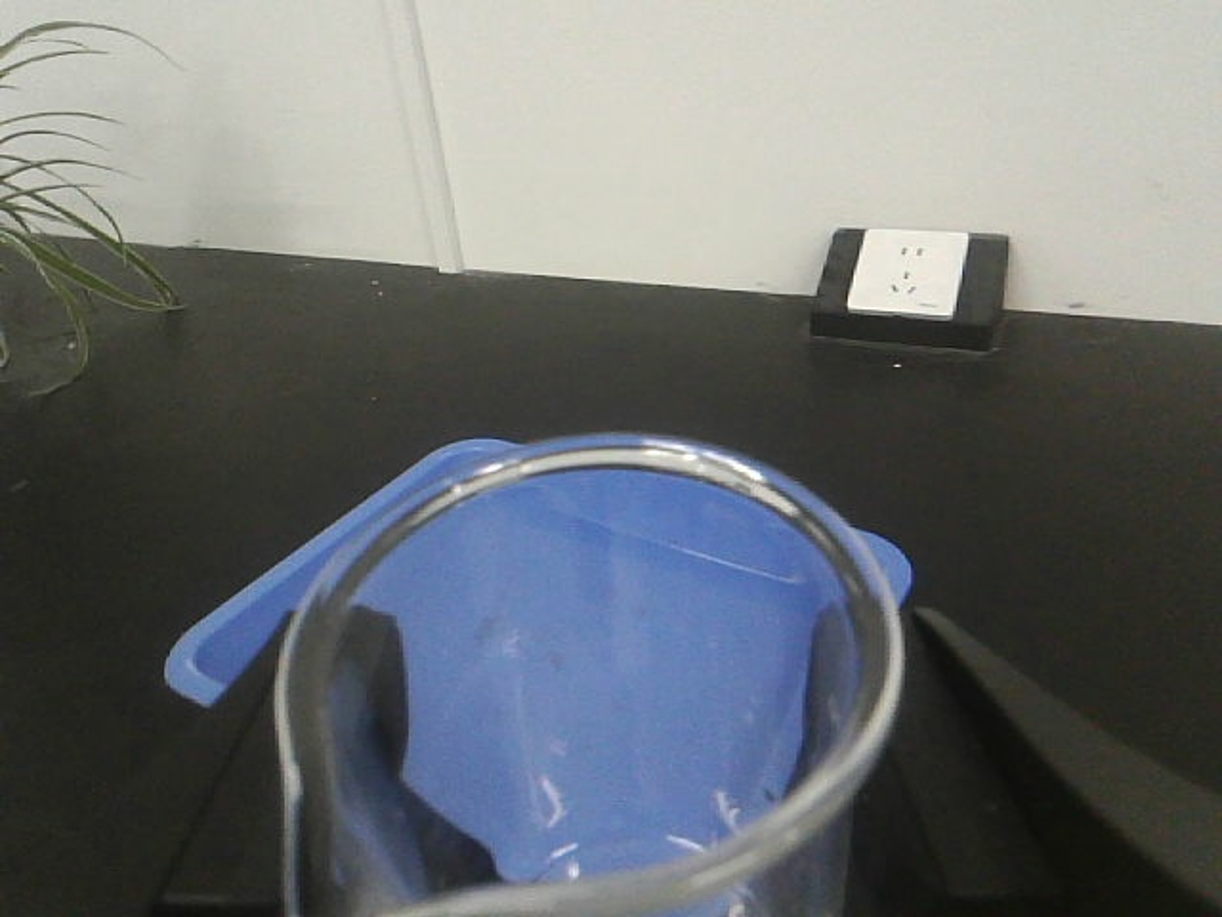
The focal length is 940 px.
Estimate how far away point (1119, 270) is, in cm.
78.0
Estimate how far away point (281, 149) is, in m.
1.112
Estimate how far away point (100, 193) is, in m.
1.293
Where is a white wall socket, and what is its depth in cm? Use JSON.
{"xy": [909, 268], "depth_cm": 80.6}
